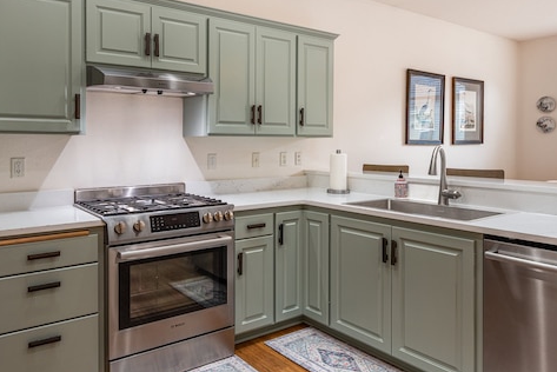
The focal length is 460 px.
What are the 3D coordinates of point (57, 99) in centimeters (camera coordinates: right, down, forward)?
(-117, -46, 239)

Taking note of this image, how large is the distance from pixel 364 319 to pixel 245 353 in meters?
0.75

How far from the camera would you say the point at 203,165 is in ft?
11.2

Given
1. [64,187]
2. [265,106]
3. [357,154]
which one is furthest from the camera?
[357,154]

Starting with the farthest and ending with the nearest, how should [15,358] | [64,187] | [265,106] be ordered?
[265,106] → [64,187] → [15,358]

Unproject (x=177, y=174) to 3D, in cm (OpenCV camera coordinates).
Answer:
(-72, -8, 327)

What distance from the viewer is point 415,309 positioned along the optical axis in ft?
8.27

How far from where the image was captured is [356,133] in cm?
444

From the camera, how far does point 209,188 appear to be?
342 cm

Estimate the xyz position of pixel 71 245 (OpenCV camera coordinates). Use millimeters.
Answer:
(-1001, 287, 2188)

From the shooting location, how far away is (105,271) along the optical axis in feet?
7.50

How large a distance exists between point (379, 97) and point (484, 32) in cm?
225

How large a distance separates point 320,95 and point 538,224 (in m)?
1.88

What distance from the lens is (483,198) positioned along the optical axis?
9.33ft

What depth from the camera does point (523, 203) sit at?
267 cm

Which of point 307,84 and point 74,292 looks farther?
point 307,84

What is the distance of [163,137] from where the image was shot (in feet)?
10.4

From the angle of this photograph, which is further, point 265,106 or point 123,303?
point 265,106

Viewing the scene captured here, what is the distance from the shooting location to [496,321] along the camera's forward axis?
2179 millimetres

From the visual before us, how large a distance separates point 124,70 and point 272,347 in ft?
6.29

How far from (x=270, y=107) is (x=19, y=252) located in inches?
75.6

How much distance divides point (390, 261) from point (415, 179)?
0.83m
